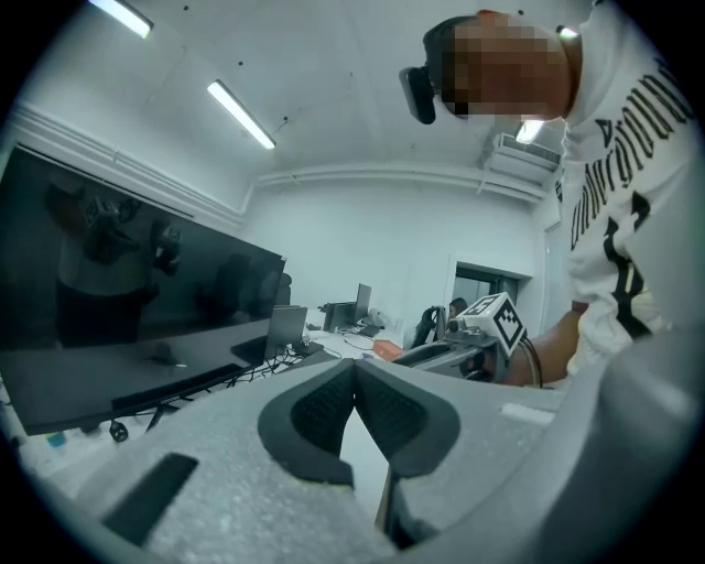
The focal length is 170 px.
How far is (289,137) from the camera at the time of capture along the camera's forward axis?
2.206 metres

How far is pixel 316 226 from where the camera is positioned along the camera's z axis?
8.728 ft

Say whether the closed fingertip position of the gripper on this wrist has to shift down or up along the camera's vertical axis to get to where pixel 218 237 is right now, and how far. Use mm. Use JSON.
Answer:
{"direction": "up", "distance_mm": 137}

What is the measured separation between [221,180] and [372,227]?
2.978 metres

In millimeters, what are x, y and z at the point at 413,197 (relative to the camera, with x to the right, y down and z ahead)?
(897, -1205, 2254)

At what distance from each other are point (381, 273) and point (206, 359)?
211.3 centimetres

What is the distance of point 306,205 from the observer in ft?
9.112

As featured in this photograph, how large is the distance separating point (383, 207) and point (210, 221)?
3.258 m

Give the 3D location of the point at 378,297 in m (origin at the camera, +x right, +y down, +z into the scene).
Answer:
(0.342, 0.261, 2.229)

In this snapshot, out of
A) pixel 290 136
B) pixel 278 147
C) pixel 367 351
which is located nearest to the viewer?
pixel 367 351

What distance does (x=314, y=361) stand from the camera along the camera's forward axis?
0.745m

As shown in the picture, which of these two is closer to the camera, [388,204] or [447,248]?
[447,248]

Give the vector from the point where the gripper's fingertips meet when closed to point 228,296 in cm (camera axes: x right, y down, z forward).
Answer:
(-29.9, -1.1, 22.6)

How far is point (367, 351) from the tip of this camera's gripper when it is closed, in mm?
1092

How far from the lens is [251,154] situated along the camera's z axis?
101.63 inches

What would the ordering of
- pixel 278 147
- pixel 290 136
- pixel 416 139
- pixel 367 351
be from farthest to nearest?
pixel 278 147, pixel 290 136, pixel 416 139, pixel 367 351

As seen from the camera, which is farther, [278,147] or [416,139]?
[278,147]

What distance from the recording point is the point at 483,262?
6.171 feet

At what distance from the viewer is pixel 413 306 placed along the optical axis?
207.4cm

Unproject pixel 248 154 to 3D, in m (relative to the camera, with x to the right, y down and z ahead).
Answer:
(-2.141, -2.542, 2.610)

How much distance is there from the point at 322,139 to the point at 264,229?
1957mm

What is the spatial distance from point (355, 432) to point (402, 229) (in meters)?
2.291

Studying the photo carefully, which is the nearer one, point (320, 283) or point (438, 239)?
point (438, 239)

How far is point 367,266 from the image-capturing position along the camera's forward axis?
7.653 ft

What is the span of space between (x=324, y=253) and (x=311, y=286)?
559 millimetres

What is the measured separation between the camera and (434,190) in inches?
85.65

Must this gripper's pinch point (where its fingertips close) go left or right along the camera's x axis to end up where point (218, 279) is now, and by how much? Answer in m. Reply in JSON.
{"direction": "left", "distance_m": 0.297}
